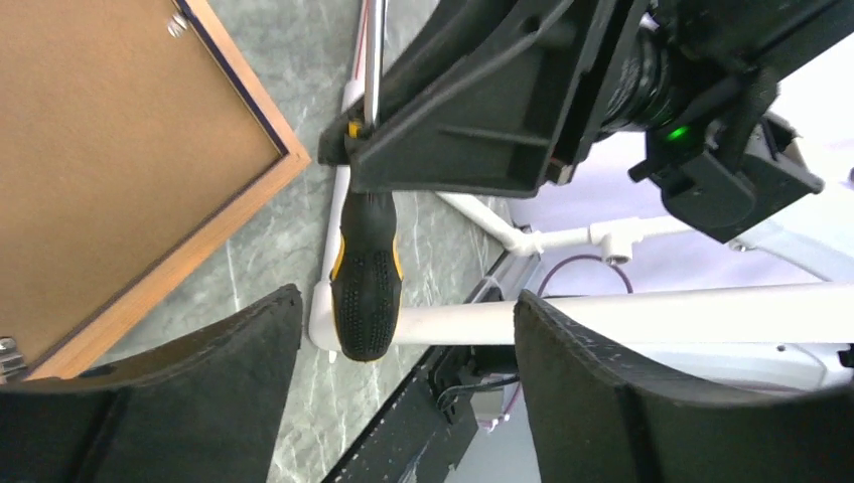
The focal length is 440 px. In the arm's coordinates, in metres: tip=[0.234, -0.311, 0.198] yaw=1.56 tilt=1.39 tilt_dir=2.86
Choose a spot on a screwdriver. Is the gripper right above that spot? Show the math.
Screwdriver: at (366, 276)
Going straight down, the gripper lands at: (161, 334)
Error right in the picture ~ 0.004 m
Error up in the picture ~ 0.011 m
Picture right, in the arm's axes = (cos(yaw), sin(yaw)) = (cos(1.56), sin(1.56)) = (0.011, 1.000)
Picture up, in the arm's axes = (-sin(yaw), cos(yaw)) = (-1.000, 0.011)
Move = error right * picture right + error up * picture up = 0.004 * (0.011, 1.000) + 0.011 * (-1.000, 0.011) = (-0.011, 0.004) m
Target = tip + move = (0.234, -0.311) + (-0.011, 0.004) = (0.223, -0.307) m
Length of the move = sqrt((-0.011)**2 + 0.004**2) = 0.012 m
Lined up (within 0.02 m)? 0.012 < 0.02, so yes
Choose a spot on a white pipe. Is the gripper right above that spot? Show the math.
White pipe: at (793, 314)
Going straight down, the gripper lands at: (161, 334)
Error right in the picture ~ 0.124 m
Error up in the picture ~ 0.002 m
Picture right, in the arm's axes = (cos(yaw), sin(yaw)) = (cos(1.56), sin(1.56)) = (0.011, 1.000)
Picture up, in the arm's axes = (-sin(yaw), cos(yaw)) = (-1.000, 0.011)
Move = error right * picture right + error up * picture up = 0.124 * (0.011, 1.000) + 0.002 * (-1.000, 0.011) = (-0.001, 0.124) m
Target = tip + move = (0.234, -0.311) + (-0.001, 0.124) = (0.233, -0.187) m
Length of the move = sqrt((-0.001)**2 + 0.124**2) = 0.124 m
Lined up (within 0.02 m)? 0.124 >= 0.02, so no
